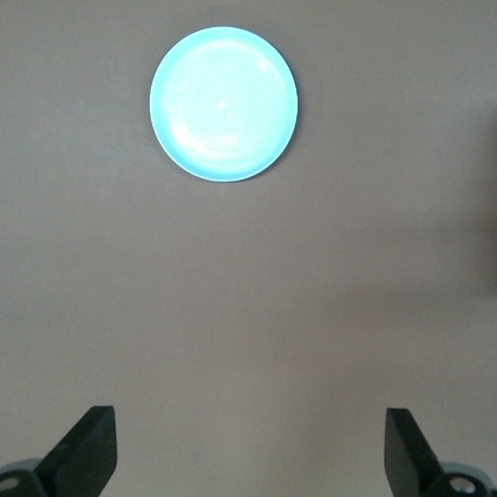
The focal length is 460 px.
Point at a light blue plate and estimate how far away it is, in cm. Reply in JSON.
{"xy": [223, 99], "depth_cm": 57.6}
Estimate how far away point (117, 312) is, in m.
0.639
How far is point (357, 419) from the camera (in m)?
0.654
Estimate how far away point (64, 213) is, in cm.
61.7
